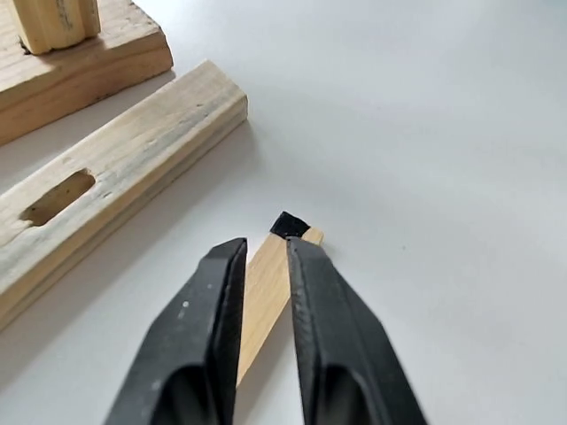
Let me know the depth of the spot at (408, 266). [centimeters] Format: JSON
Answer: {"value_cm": 15.5}
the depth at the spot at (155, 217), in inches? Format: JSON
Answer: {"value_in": 5.8}
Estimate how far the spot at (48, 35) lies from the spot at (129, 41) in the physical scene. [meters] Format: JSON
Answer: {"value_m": 0.042}
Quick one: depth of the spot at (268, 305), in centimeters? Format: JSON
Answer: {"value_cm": 12.4}
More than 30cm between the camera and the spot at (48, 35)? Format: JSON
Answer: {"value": false}
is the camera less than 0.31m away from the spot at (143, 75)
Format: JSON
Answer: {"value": true}
